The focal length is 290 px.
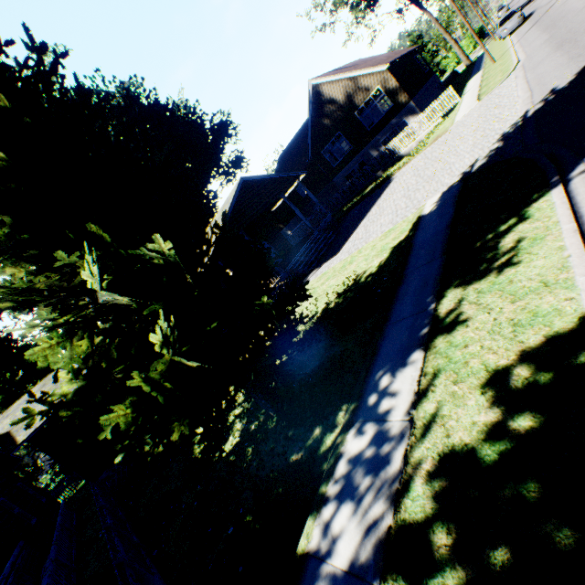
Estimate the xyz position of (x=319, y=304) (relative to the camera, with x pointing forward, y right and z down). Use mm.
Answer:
(11156, 1028, 471)

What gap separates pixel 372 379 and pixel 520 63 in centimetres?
1991

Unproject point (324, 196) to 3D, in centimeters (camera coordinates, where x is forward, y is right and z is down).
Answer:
(3969, 428, -1308)

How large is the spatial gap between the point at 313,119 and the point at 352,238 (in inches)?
792

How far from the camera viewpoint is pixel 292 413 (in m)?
6.61

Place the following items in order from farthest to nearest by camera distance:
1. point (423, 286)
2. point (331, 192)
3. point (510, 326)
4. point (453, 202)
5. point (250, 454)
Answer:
point (331, 192) > point (453, 202) > point (250, 454) > point (423, 286) > point (510, 326)

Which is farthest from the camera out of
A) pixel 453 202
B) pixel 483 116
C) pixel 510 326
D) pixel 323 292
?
pixel 483 116

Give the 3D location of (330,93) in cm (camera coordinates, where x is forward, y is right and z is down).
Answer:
(2711, 352, -1843)

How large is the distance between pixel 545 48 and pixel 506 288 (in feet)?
55.5

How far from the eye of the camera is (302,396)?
272 inches

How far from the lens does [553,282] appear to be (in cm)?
379

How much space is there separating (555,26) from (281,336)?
23.1m

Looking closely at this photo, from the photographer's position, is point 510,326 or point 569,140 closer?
point 510,326

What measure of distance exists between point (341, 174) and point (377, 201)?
15793 mm

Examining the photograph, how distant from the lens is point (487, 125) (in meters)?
11.3

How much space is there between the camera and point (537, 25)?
2055 cm

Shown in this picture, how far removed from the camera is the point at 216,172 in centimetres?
4022

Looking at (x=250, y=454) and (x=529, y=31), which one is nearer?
(x=250, y=454)

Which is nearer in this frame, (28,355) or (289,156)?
(28,355)

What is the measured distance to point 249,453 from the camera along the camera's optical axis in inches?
268

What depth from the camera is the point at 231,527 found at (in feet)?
17.2

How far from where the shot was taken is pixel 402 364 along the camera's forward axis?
4.86 metres

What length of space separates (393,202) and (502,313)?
1129 centimetres
